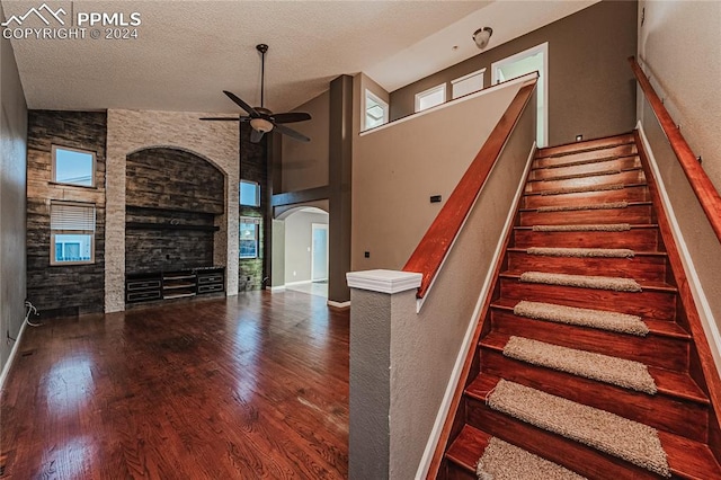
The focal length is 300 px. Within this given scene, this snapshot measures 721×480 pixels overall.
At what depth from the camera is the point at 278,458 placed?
5.83 feet

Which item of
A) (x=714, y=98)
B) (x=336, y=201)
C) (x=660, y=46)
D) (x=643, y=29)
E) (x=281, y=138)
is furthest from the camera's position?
(x=281, y=138)

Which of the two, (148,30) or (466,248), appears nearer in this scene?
(466,248)

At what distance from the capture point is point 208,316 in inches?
203

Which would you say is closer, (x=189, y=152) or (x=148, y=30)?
(x=148, y=30)

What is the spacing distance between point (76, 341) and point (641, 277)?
5.99m

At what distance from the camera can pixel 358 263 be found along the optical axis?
587 cm

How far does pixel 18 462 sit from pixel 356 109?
6184 millimetres

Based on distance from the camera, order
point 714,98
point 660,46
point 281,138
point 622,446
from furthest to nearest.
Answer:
point 281,138, point 660,46, point 714,98, point 622,446

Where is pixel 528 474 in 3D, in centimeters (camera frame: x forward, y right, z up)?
(127, 72, -100)

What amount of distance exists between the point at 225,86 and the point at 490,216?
5352 mm

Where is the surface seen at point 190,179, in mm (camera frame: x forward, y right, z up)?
(6781, -3874, 1377)

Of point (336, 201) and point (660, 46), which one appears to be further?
point (336, 201)

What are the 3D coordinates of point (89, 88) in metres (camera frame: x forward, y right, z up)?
(4.61, -4.21, 2.36)

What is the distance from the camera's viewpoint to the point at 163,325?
4637 millimetres

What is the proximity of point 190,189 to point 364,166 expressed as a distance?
13.4ft

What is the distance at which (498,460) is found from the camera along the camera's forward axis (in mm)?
1354

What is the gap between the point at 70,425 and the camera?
210 cm

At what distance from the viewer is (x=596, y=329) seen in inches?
64.7

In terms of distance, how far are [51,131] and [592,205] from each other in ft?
25.6

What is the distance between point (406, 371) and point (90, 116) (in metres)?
7.24

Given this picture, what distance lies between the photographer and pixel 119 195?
222 inches

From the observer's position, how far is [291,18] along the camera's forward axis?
393 cm
